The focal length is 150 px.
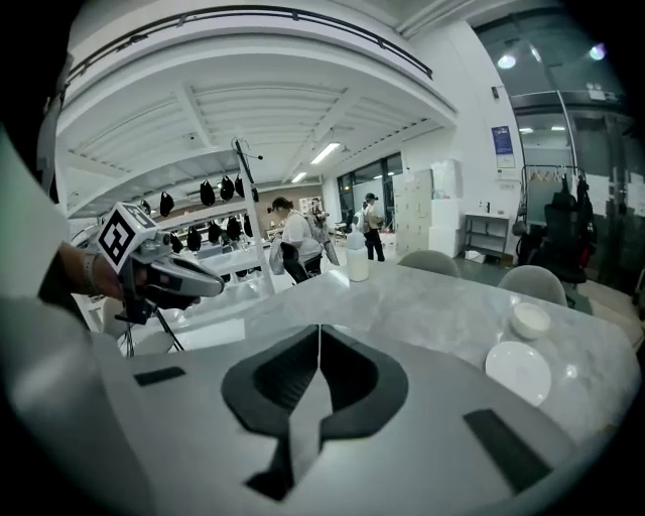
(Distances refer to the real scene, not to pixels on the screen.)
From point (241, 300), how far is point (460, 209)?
329.5cm

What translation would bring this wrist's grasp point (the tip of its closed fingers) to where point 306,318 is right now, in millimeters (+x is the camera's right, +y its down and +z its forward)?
(-36, 138, 312)

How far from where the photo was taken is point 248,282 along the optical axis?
160.2 cm

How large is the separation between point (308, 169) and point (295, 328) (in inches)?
198.75

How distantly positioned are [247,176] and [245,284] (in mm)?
1131

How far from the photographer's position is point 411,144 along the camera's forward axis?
261.2 centimetres

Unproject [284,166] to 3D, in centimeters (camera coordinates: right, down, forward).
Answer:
(-120.7, -281.2, 450.1)

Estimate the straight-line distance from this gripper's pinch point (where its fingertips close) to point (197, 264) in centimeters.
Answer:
22.8

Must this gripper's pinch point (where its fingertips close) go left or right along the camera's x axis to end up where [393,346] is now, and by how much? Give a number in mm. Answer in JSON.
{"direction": "right", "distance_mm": 161}

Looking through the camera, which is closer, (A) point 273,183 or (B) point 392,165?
(B) point 392,165

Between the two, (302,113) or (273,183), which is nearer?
(302,113)

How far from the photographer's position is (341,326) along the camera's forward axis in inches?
14.69

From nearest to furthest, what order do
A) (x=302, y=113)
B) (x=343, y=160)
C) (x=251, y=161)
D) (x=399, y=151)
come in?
(x=302, y=113) < (x=399, y=151) < (x=251, y=161) < (x=343, y=160)

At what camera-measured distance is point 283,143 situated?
9.569 feet

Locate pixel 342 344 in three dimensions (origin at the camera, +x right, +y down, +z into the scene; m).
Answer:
(0.012, 0.054, 0.082)

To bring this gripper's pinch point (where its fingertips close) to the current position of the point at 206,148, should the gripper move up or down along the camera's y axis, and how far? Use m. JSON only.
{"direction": "up", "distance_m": 0.776}

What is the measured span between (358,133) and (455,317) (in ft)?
12.516

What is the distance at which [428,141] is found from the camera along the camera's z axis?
2253 millimetres

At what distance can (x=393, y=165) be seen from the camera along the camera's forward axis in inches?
137.21

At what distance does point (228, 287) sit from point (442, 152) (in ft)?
13.339

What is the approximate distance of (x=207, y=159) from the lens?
88.7 centimetres

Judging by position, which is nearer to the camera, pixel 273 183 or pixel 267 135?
pixel 267 135

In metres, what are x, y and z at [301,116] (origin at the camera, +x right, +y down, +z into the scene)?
(-0.334, -2.289, 2.030)

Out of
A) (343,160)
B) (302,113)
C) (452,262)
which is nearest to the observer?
(452,262)

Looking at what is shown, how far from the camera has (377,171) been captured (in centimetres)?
396.6

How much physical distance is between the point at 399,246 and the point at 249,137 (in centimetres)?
386.5

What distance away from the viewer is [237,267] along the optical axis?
100.1 centimetres
